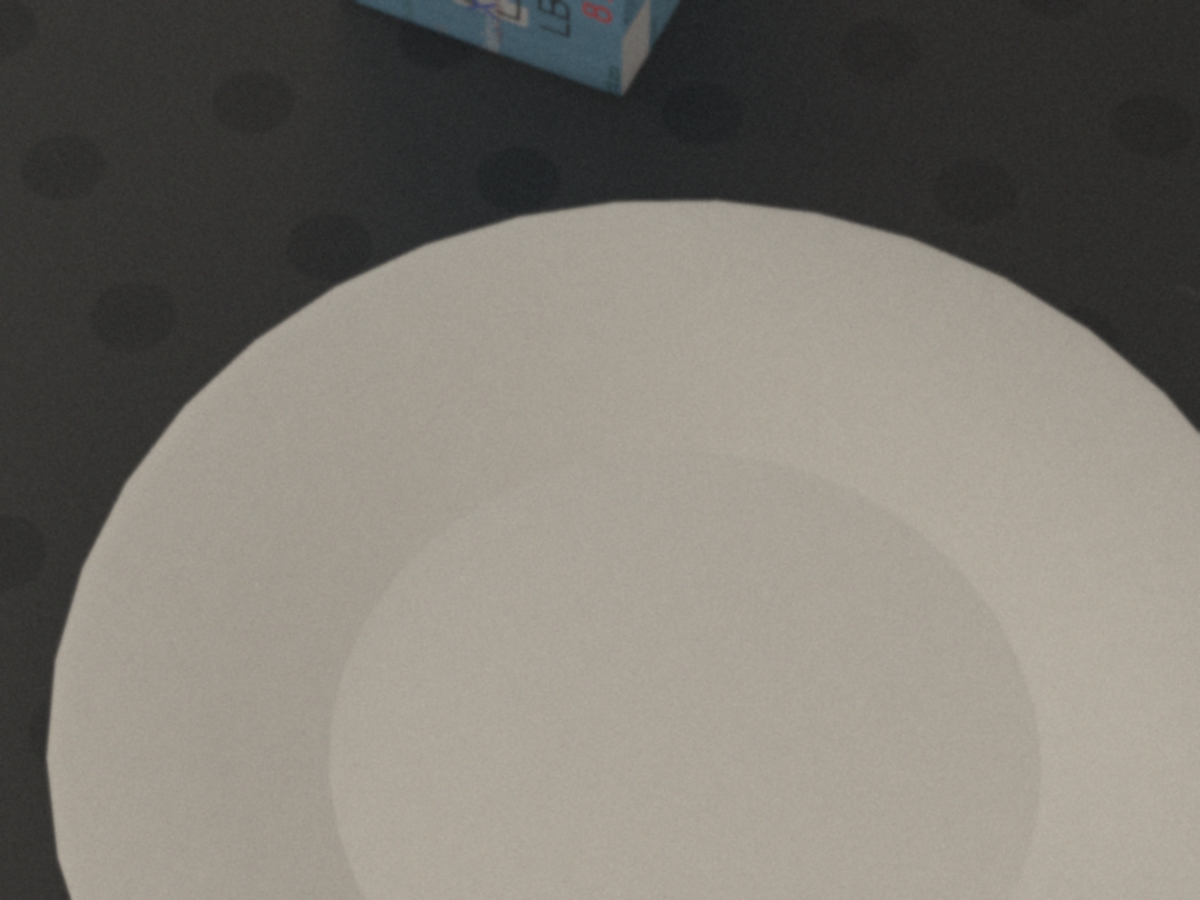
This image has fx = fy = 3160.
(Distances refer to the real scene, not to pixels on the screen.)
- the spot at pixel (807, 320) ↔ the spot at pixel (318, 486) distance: 98 millimetres
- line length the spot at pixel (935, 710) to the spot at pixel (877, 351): 73 millimetres
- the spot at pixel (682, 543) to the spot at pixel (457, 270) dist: 69 millimetres
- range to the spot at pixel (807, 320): 600 millimetres
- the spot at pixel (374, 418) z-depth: 588 millimetres
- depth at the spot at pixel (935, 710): 564 millimetres
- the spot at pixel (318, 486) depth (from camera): 581 millimetres
